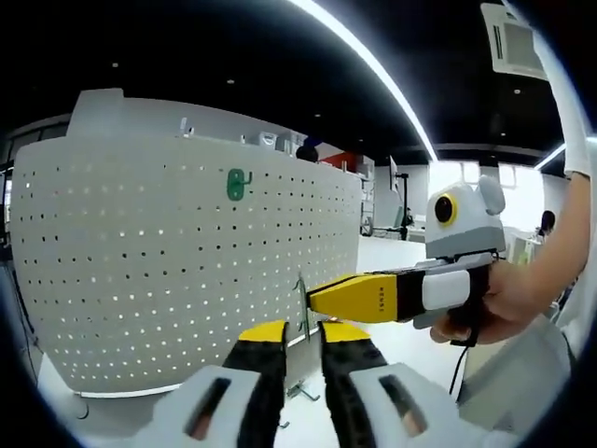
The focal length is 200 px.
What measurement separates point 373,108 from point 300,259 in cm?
346.9

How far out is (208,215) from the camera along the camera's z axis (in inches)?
9.16

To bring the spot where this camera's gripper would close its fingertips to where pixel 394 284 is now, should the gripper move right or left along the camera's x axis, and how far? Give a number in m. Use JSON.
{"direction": "right", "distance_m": 0.052}

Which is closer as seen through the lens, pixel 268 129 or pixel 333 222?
pixel 333 222

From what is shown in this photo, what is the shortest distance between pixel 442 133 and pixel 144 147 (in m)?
4.938

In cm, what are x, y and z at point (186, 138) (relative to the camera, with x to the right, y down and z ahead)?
(-14.3, -11.1, 19.5)

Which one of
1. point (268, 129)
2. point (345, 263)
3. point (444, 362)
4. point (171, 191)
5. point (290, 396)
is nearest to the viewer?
point (171, 191)

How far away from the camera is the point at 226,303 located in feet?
0.852

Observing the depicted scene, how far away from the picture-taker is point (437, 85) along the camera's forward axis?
5.873ft

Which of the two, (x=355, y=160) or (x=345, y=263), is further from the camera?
(x=355, y=160)

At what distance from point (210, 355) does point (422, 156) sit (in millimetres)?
5887

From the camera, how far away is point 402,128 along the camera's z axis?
3340 millimetres

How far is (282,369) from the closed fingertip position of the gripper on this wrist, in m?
0.060

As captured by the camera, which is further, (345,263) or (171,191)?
(345,263)

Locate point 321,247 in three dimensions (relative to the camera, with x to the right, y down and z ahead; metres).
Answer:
(0.040, 0.039, 0.401)

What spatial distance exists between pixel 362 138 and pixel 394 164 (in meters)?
2.358

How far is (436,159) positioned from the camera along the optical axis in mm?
4193

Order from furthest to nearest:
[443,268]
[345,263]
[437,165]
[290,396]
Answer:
[437,165] → [345,263] → [290,396] → [443,268]

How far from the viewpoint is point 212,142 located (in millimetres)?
221

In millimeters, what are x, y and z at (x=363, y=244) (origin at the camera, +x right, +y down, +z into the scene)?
(515, 131, 1597)

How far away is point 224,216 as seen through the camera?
0.249 meters

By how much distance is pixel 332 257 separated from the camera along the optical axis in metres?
0.434

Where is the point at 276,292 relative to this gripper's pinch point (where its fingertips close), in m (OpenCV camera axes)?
(-0.041, 0.060, 0.203)

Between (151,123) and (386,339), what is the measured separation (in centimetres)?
304.1

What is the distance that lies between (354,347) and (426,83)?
3.322 metres

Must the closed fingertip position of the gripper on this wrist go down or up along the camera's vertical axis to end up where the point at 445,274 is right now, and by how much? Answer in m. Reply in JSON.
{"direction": "up", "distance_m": 0.024}

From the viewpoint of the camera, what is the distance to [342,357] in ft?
0.218
